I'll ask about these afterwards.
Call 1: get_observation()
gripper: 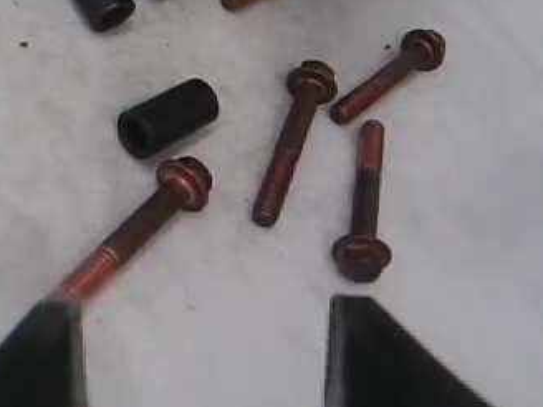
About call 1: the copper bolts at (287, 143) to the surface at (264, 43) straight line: 48 mm.
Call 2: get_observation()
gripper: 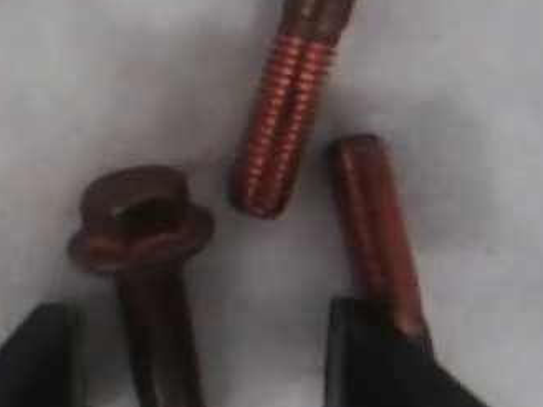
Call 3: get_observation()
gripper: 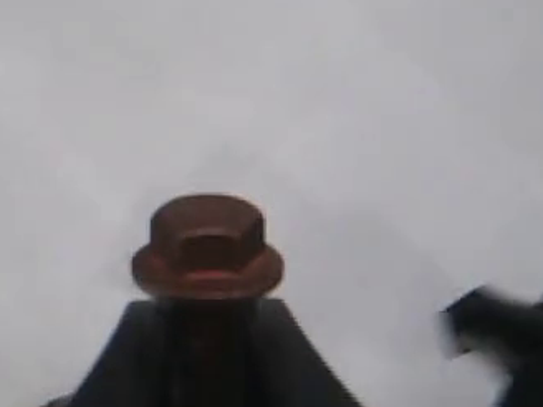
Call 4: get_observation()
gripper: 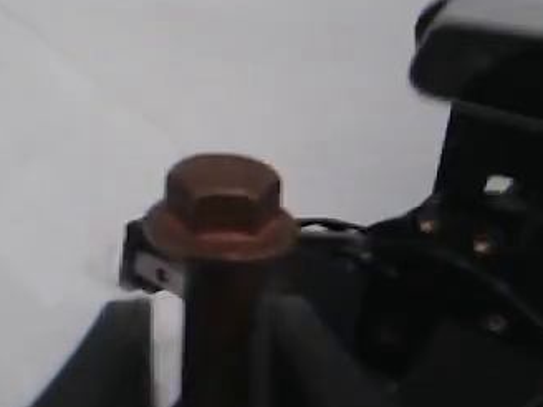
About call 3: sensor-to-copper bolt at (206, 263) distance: 101 mm.
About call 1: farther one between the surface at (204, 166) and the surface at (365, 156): The surface at (365, 156).
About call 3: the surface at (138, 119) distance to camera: 567 mm.
